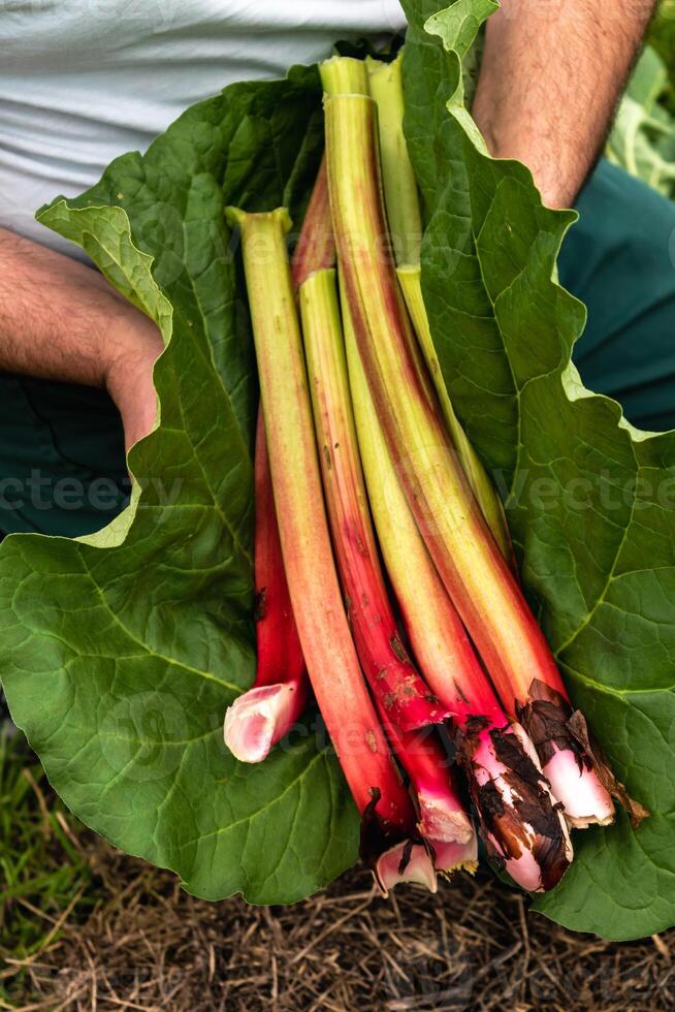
<question>Is the red rhubarb stalk located at [444, 471] small enough across to fit a 2 in opening?</question>
<answer>yes</answer>
<question>What is the distance between the red rhubarb stalk located at [444, 471] and the bundle of rhubarb stalk located at [392, 538], measured point to point? Roughly is fine.</question>
<answer>2 in</answer>
<question>Along the viewing direction, how far away is the bundle of rhubarb stalk located at [392, 538]? Roughly is fine.</question>
<answer>32 in</answer>
<question>What's the biggest dimension of the red rhubarb stalk located at [444, 471]? Roughly is fine.</question>
<answer>16 in</answer>
<question>Determine the length of the bundle of rhubarb stalk located at [392, 538]. Roughly is fine.</question>
<answer>17 in</answer>
